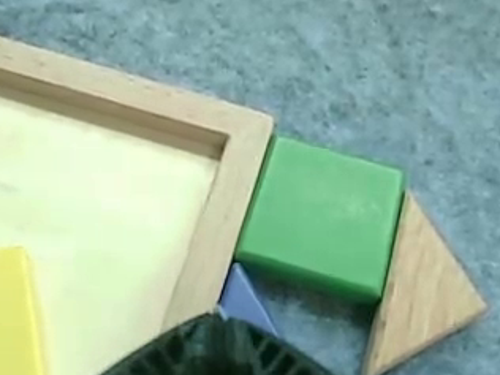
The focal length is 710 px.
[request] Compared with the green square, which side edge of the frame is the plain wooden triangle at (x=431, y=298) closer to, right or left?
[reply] right
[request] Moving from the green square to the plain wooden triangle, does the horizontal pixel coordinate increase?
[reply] yes
